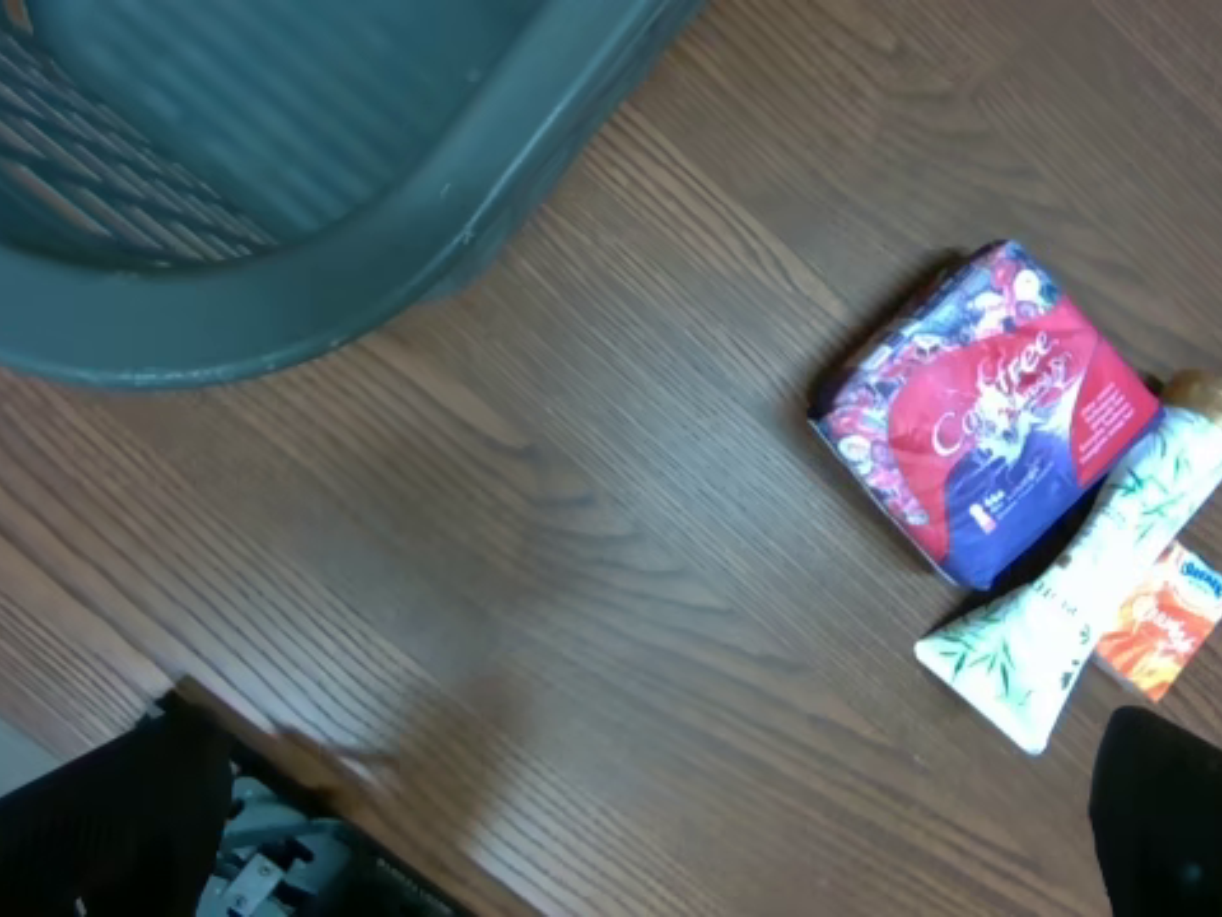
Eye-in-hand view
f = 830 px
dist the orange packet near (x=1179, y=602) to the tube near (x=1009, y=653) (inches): 4.1
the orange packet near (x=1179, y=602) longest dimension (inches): 2.9
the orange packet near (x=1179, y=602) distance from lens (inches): 16.8
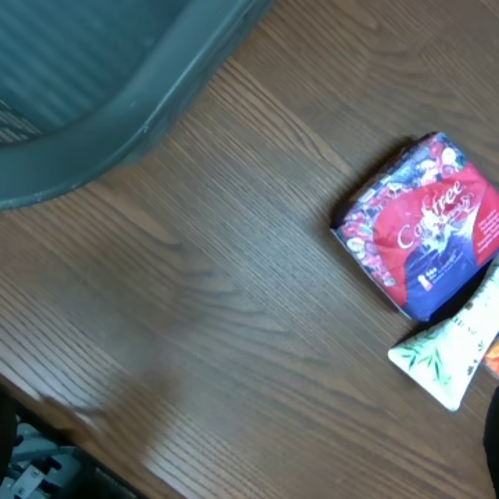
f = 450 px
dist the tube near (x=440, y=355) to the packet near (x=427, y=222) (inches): 4.8
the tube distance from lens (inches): 15.9
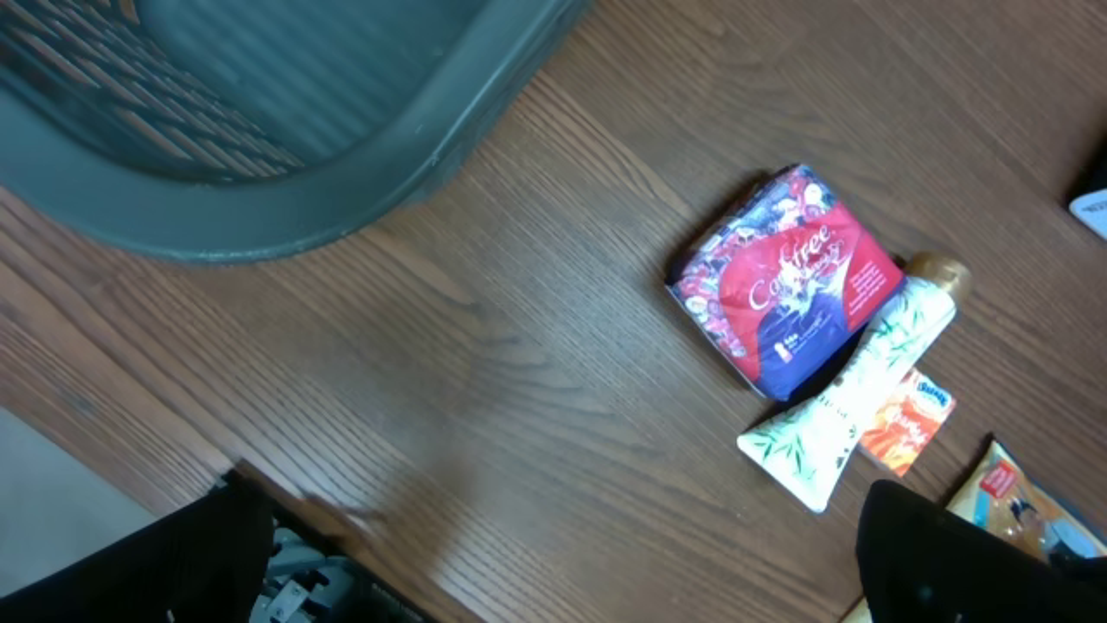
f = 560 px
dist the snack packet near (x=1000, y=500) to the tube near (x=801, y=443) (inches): 8.8
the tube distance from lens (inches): 15.9
